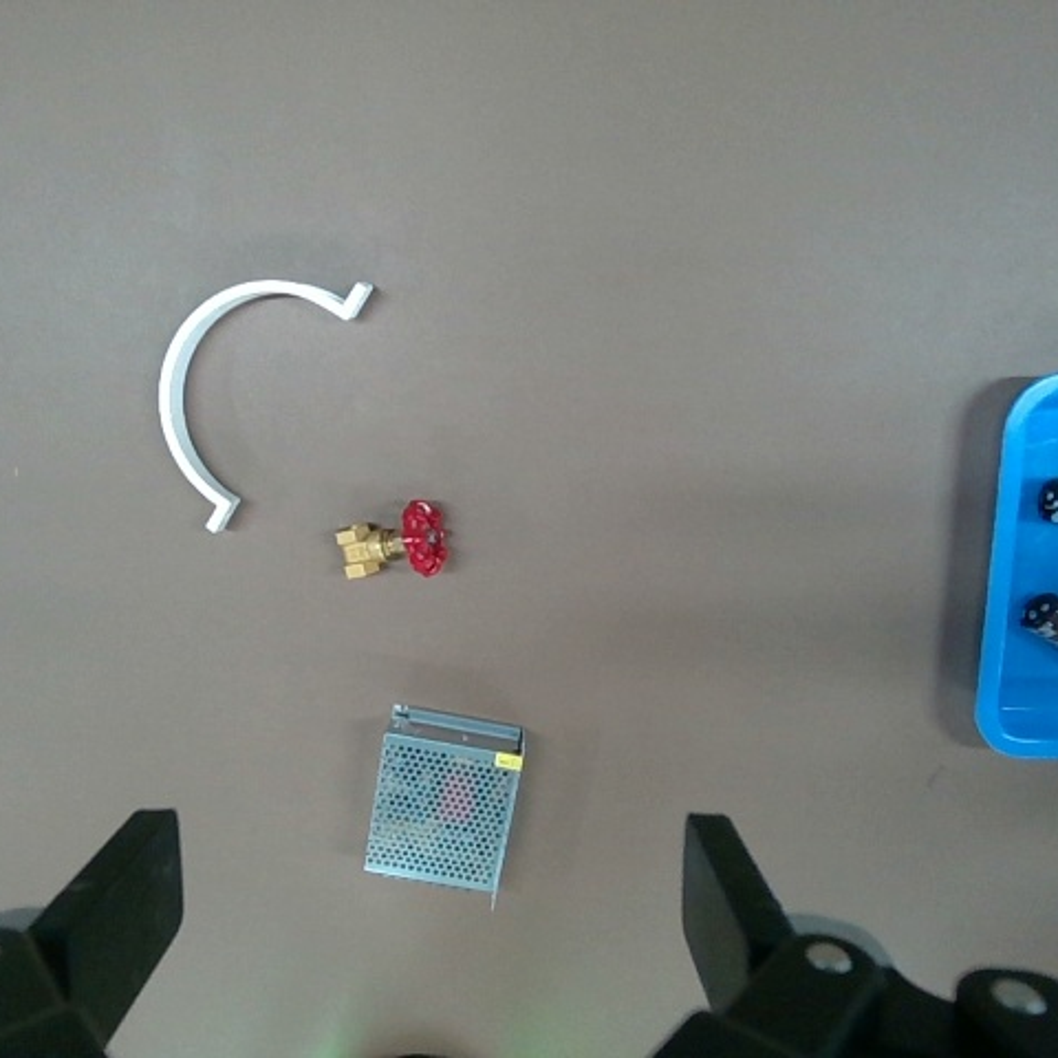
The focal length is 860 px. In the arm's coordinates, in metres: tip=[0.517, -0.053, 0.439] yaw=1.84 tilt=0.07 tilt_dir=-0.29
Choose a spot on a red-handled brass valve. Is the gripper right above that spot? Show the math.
Red-handled brass valve: pixel (369, 545)
Where the gripper would land: (495, 533)
Error right in the picture ≈ -0.085 m
Error up in the picture ≈ -0.004 m
Picture right, in the arm's axes = (cos(yaw), sin(yaw)) = (cos(1.84), sin(1.84)) = (-0.266, 0.964)
Picture up, in the arm's axes = (-sin(yaw), cos(yaw)) = (-0.964, -0.266)
Move = error right × picture right + error up × picture up = -0.085 × (-0.266, 0.964) + (-0.004) × (-0.964, -0.266) = (0.026, -0.081) m
New position = tip + move = (0.517, -0.053) + (0.026, -0.081) = (0.543, -0.134) m
Distance to move = √(0.026² + (-0.081)²) = 0.085 m
Lined up (within 0.02 m)? 0.085 ≥ 0.02, so no
